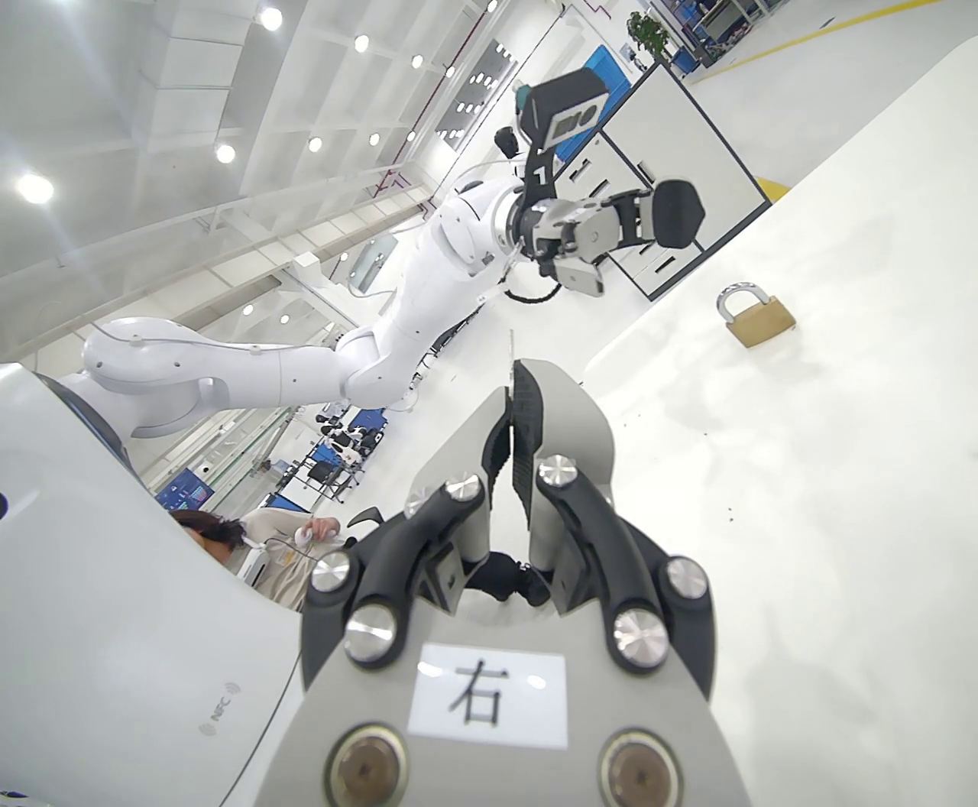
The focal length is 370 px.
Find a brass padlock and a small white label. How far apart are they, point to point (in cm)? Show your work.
Brass padlock: at (765, 318), depth: about 30.3 cm
Small white label: at (470, 693), depth: about 4.8 cm
Difference across the image: about 25.5 cm
Depth difference = 30.3 - 4.8 = 25.5 cm
Distance = sqrt(difference across the image^2 + depth difference^2) = sqrt(25.5^2 + 25.5^2) = 36.1 cm
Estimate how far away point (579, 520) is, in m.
0.078
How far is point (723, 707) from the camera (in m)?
0.177
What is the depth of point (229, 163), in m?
3.741
